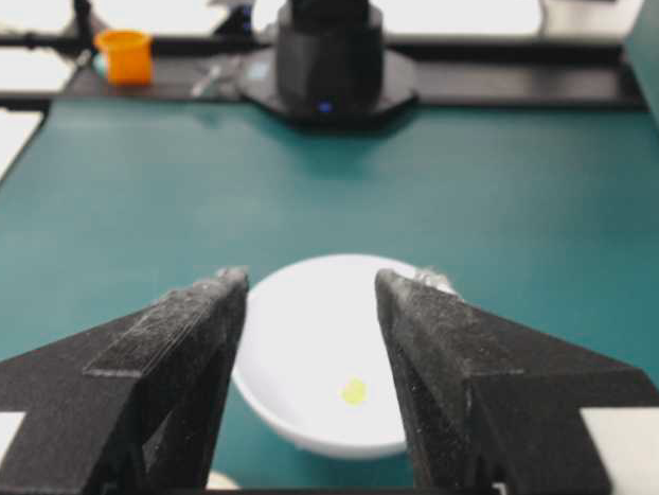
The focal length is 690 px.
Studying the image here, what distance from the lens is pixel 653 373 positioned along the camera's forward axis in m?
0.485

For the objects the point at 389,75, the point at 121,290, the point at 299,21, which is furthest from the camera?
the point at 389,75

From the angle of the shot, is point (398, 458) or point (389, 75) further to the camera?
point (389, 75)

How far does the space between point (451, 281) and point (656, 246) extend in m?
0.193

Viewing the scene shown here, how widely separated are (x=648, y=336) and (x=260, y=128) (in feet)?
1.440

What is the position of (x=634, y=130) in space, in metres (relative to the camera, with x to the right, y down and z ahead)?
(0.338, -0.129, 0.767)

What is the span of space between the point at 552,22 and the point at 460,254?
0.597 metres

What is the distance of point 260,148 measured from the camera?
0.716 metres

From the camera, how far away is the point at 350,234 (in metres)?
0.602

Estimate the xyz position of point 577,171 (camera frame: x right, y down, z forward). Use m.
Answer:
(0.250, -0.077, 0.697)

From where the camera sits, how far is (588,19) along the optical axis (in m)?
1.036

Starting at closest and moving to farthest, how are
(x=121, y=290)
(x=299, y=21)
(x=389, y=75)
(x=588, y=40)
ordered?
(x=121, y=290) < (x=299, y=21) < (x=389, y=75) < (x=588, y=40)

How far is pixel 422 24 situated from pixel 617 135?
0.365m

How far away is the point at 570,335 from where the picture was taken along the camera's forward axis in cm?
51.2

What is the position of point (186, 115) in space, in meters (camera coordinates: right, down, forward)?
(-0.159, -0.148, 0.770)

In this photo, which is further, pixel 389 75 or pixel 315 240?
pixel 389 75

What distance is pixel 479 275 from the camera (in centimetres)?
56.3

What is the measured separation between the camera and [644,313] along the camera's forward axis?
20.99 inches

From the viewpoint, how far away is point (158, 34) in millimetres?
913

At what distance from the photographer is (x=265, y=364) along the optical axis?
1.426 feet

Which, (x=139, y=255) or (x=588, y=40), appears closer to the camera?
(x=139, y=255)

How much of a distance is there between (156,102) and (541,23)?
58.4 centimetres

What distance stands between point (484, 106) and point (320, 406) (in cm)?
48.8
